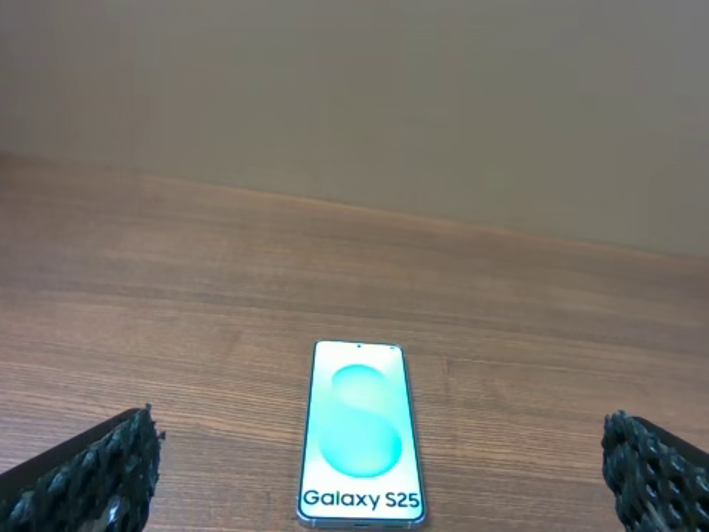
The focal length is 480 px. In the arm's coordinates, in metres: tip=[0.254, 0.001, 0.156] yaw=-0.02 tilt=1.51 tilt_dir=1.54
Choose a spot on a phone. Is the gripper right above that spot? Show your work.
Phone: pixel (362, 475)
Going straight down, the gripper lands: below the image
Error right in the image: about 0.010 m
Error up in the image: about 0.113 m
Image right, in the arm's axes = (cos(yaw), sin(yaw)) = (cos(-0.02), sin(-0.02)) = (1.000, -0.020)
Image up, in the arm's axes = (-sin(yaw), cos(yaw)) = (0.020, 1.000)
Move = error right * image right + error up * image up = 0.010 * (1.000, -0.020) + 0.113 * (0.020, 1.000) = (0.012, 0.113) m
Goal = tip + move = (0.254, 0.001) + (0.012, 0.113) = (0.266, 0.114) m
Distance to move = sqrt(0.012^2 + 0.113^2) = 0.114 m
Lined up (within 0.02 m)? 0.114 >= 0.02, so no
